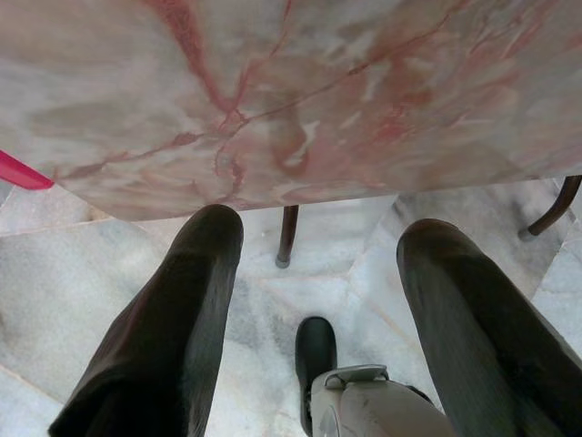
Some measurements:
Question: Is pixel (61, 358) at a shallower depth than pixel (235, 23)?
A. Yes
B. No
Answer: B.

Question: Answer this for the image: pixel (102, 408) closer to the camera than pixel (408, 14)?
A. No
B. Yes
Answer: B.

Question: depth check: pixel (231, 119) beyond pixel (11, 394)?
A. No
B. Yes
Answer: A.

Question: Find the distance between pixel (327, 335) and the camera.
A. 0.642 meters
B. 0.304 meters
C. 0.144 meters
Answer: A.

